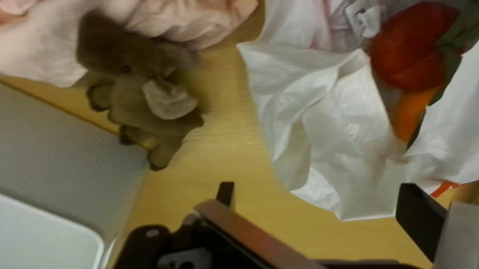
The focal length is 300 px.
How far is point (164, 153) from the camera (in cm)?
42.2
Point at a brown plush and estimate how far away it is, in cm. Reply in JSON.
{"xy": [134, 62], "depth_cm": 27.6}
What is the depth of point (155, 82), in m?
0.296
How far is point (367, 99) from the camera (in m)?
0.291
